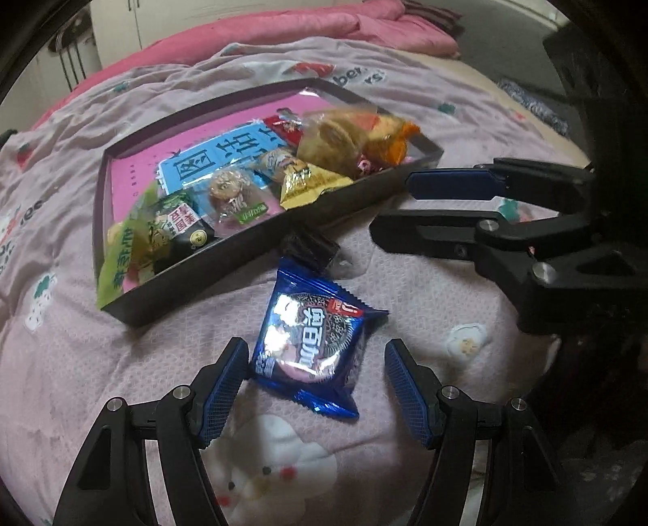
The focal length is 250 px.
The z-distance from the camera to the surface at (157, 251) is 138mm.
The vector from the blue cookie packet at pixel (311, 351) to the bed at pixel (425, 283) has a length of 94mm.
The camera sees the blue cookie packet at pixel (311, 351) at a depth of 117mm.
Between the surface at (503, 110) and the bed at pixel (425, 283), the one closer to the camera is the bed at pixel (425, 283).
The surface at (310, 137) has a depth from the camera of 152mm.
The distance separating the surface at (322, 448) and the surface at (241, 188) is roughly 161mm.
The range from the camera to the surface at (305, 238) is 151mm.
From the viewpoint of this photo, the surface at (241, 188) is 148mm away.
